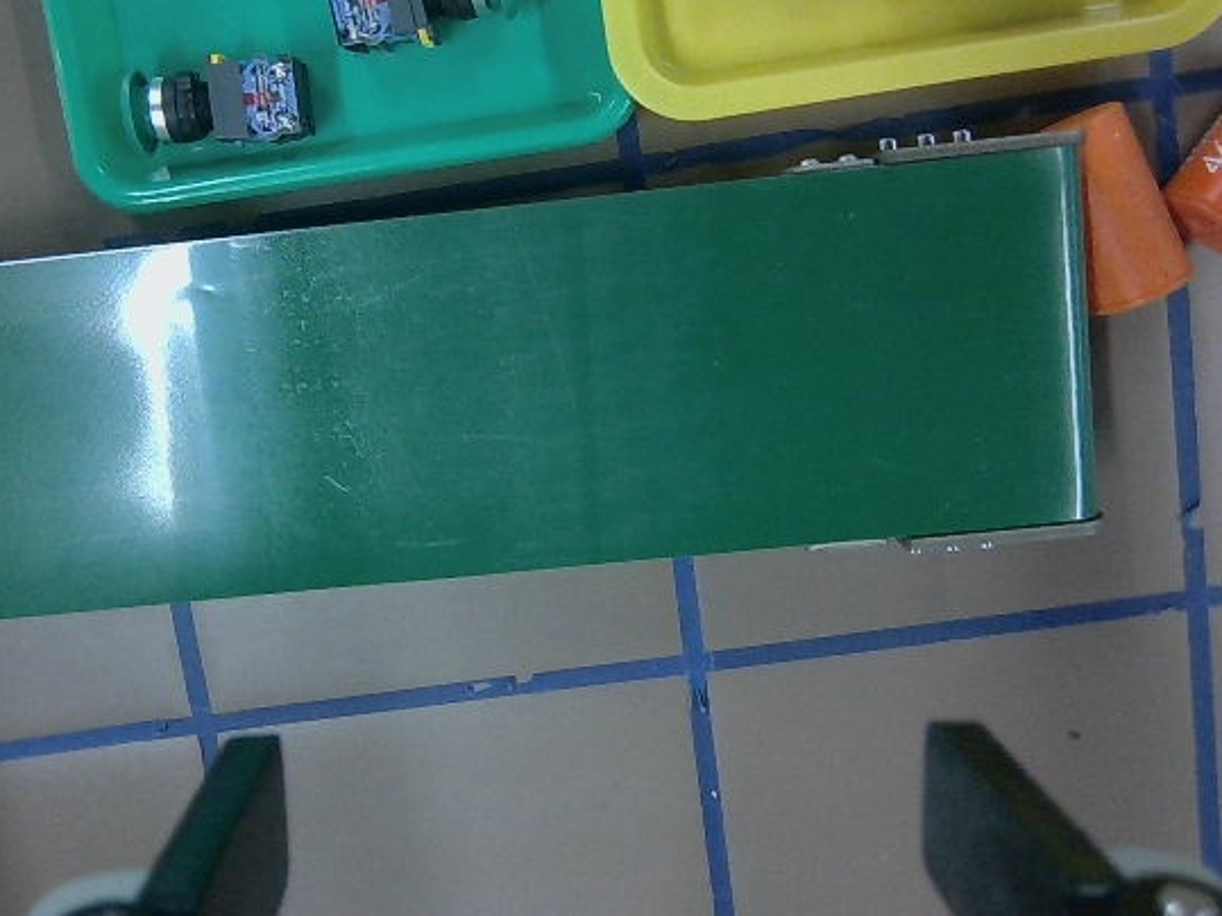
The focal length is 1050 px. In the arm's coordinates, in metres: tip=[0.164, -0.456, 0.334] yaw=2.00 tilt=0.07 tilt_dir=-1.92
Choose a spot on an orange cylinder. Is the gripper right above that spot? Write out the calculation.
Orange cylinder: pixel (1132, 236)
Going straight down, the gripper lands at: (582, 471)
Offset right in the picture ~ 0.234 m
Offset up in the picture ~ 0.090 m
Picture right, in the arm's axes = (cos(yaw), sin(yaw)) = (cos(2.00), sin(2.00)) = (-0.416, 0.909)
Picture up, in the arm's axes = (-sin(yaw), cos(yaw)) = (-0.909, -0.416)
Move = offset right * picture right + offset up * picture up = 0.234 * (-0.416, 0.909) + 0.090 * (-0.909, -0.416) = (-0.179, 0.175) m
Target = tip + move = (0.164, -0.456) + (-0.179, 0.175) = (-0.015, -0.281) m
Length of the move = sqrt((-0.179)**2 + 0.175**2) = 0.250 m
Lined up (within 0.02 m)? 0.250 >= 0.02, so no
